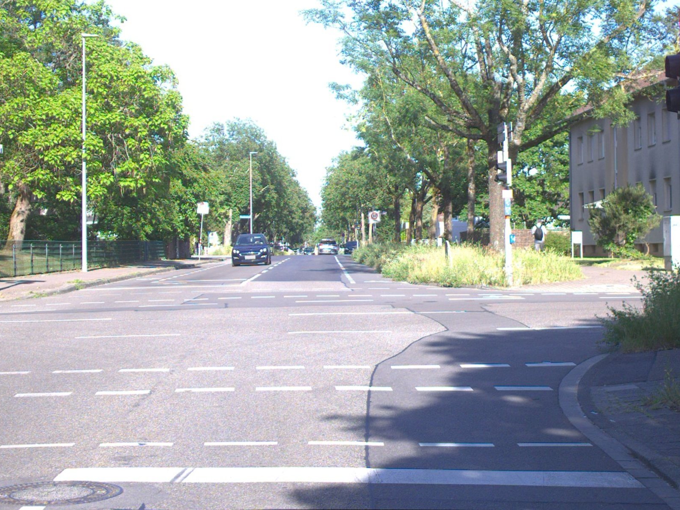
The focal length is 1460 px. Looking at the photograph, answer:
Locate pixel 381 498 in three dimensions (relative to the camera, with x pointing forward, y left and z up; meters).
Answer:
(8.08, -0.23, -1.34)

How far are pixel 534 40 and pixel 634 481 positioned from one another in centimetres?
2897

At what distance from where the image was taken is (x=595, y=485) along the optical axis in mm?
8599

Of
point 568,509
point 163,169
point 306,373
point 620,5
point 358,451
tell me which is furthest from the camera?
point 163,169

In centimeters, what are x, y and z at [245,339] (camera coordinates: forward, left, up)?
(1912, 124, -110)

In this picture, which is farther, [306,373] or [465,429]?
[306,373]

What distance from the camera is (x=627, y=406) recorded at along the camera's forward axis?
11.9 meters

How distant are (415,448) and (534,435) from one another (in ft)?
3.60

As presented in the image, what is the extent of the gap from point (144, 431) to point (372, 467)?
224 centimetres

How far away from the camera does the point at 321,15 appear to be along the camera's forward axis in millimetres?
40443

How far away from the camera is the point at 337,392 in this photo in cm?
1294

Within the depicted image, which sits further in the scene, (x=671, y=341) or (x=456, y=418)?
(x=671, y=341)

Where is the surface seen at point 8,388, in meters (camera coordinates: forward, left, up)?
(13.80, 3.14, -1.25)

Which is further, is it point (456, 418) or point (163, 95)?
point (163, 95)

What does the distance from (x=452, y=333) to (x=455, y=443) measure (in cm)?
969

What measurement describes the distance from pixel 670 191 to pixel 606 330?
40995 millimetres

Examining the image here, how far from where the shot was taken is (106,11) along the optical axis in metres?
58.6

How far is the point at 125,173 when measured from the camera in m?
54.4

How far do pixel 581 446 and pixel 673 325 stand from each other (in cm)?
591

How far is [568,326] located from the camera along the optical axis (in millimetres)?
21132

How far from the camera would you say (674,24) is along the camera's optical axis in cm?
4217

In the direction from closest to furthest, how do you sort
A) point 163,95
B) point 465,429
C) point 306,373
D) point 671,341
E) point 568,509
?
1. point 568,509
2. point 465,429
3. point 306,373
4. point 671,341
5. point 163,95

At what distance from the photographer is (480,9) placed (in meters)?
41.3
